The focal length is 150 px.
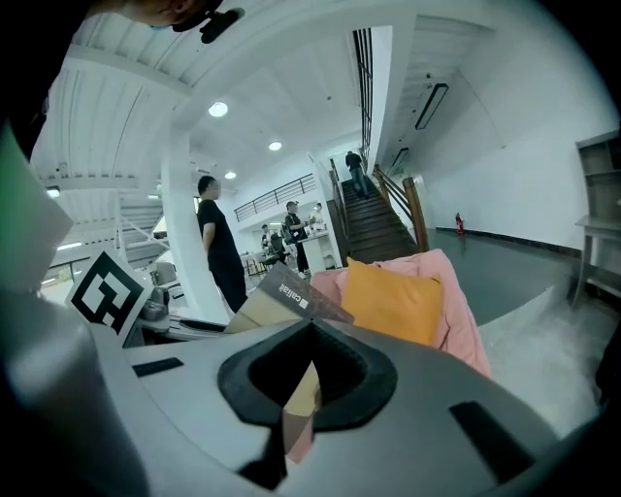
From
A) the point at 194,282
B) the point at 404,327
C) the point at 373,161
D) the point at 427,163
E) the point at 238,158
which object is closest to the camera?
the point at 404,327

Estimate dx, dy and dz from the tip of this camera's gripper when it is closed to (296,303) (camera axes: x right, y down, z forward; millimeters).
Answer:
(-15, 24, 92)

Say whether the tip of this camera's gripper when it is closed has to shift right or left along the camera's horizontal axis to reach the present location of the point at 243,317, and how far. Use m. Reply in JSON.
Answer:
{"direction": "left", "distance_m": 0.077}

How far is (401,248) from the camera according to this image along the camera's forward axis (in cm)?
240.0

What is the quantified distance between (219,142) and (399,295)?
694.2 cm

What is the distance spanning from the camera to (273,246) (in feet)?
12.456

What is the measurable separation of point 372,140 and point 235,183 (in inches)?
265.74

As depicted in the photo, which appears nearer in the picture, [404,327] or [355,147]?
[404,327]

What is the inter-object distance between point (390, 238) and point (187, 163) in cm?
329.1

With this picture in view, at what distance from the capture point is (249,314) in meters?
0.165

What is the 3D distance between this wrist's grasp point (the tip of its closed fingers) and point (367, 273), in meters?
0.451

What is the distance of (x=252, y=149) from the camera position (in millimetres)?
5354

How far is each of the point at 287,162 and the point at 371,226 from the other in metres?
5.331

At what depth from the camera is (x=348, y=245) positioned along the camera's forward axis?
2957 millimetres

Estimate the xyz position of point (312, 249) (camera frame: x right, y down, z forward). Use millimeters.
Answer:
(9, 31, 2525)

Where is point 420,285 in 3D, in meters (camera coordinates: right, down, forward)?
(0.376, 0.131, 0.436)

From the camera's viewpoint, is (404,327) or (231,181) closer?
(404,327)

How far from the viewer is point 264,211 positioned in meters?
6.655

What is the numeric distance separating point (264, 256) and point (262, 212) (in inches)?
139.42

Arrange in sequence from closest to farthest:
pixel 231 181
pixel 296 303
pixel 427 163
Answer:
pixel 296 303 < pixel 427 163 < pixel 231 181

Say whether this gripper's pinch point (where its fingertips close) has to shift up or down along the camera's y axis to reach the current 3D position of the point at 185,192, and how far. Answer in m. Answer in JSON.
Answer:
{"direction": "up", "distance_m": 0.576}

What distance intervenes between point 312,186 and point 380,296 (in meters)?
6.505

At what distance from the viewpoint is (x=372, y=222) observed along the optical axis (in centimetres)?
327.7

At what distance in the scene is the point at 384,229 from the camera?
2943 mm

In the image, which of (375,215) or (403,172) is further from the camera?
(403,172)

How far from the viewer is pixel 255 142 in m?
5.023

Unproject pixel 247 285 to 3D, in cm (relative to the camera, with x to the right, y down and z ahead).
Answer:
(-158.4, 92.7, 338.7)
